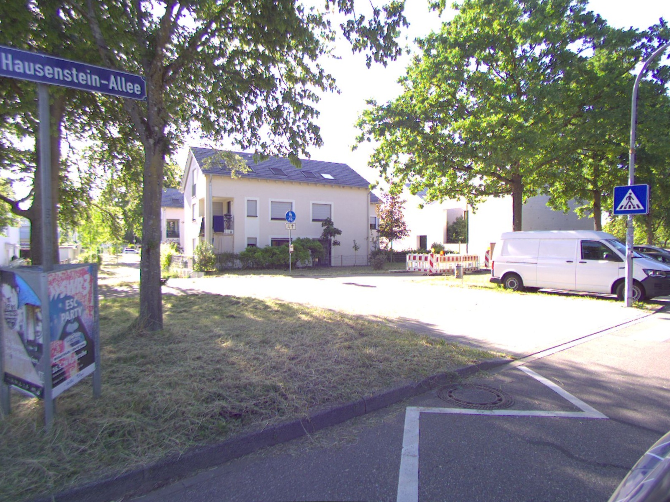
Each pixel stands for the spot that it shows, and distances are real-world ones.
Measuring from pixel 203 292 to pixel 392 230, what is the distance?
29591 millimetres

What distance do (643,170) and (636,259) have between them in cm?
1758

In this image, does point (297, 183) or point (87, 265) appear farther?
point (297, 183)

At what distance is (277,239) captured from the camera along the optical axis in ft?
111

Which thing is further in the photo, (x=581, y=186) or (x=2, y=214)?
(x=581, y=186)

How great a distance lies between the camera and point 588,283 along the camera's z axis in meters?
12.8

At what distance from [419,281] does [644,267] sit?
7529mm

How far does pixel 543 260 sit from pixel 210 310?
10.8m

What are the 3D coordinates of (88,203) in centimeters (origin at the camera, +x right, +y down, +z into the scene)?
(-1194, -220, 1978)

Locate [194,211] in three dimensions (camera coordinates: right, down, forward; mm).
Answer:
(-12191, -3237, 35568)

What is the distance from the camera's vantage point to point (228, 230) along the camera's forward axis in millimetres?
31606

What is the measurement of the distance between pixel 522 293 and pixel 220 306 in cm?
913

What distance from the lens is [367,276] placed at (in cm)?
1948

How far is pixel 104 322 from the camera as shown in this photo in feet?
22.1

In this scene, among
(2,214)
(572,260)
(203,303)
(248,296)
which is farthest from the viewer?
(2,214)

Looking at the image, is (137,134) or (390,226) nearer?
(137,134)

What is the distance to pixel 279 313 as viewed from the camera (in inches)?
332

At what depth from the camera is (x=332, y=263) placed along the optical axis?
118 ft

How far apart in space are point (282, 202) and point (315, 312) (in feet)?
85.0

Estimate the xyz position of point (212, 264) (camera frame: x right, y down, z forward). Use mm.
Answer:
(-8529, 923, 28710)

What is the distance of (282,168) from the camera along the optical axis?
35.2 meters

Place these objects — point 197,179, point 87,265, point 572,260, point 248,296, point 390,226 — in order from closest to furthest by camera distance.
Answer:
point 87,265 < point 248,296 < point 572,260 < point 197,179 < point 390,226

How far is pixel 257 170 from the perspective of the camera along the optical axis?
109 feet
